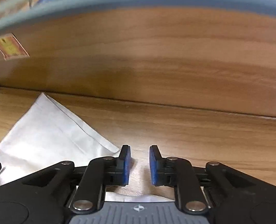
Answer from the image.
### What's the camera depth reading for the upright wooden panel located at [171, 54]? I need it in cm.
Its depth is about 15.4 centimeters.

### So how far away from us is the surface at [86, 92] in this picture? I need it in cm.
Maybe 26.4 centimeters.

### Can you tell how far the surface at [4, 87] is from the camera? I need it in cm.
I'd estimate 33.9 centimeters.

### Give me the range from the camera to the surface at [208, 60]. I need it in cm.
14.7 centimeters or so.

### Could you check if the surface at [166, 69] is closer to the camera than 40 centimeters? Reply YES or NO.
YES.

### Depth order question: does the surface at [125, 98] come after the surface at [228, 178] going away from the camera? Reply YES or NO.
YES.

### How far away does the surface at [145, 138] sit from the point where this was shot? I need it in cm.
Somewhere near 22.5 centimeters.

